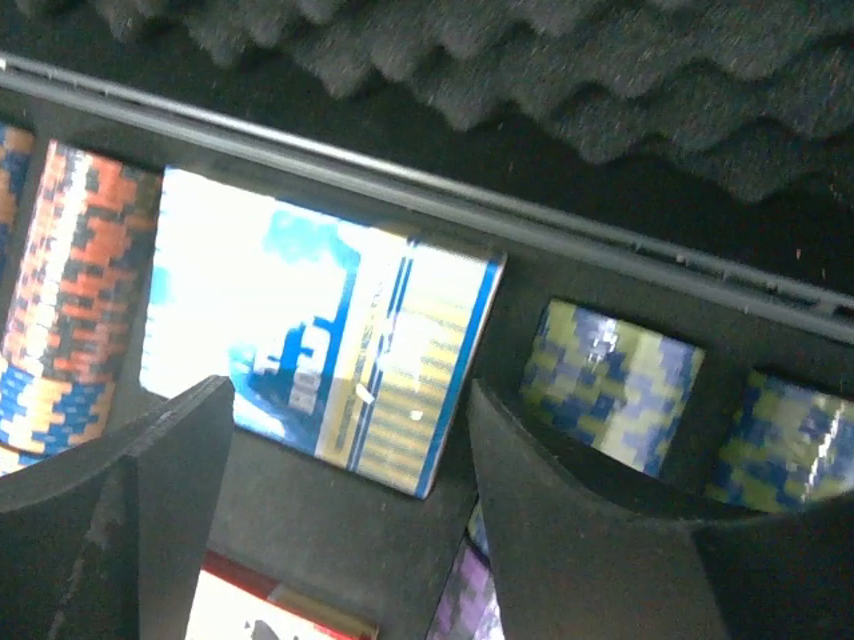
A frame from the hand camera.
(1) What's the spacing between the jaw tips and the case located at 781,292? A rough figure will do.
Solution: about 4 in
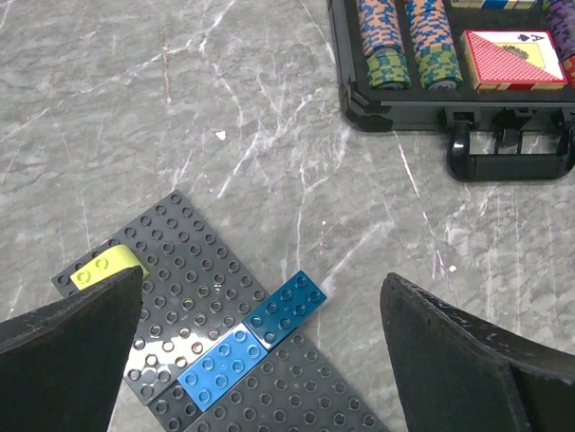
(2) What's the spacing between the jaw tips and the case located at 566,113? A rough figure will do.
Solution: about 16 in
